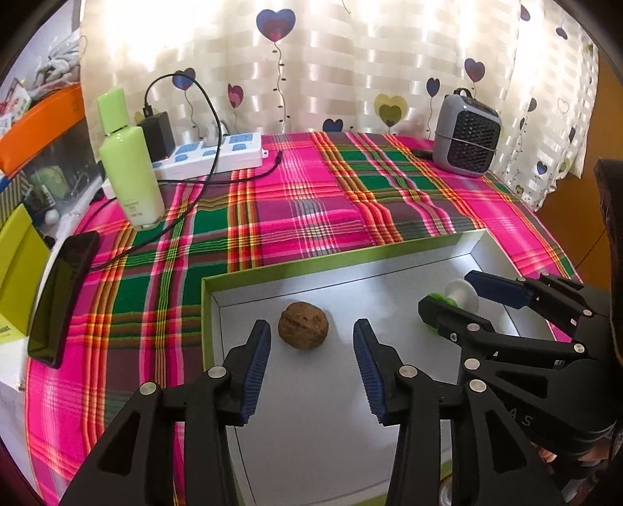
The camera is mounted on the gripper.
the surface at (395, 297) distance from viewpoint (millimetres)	170
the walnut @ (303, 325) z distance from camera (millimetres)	132
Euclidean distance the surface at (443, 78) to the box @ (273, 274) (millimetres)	530
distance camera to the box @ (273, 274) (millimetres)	148
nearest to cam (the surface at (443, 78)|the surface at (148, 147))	surface at (148, 147)
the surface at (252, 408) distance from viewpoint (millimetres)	72
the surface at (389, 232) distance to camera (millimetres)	217
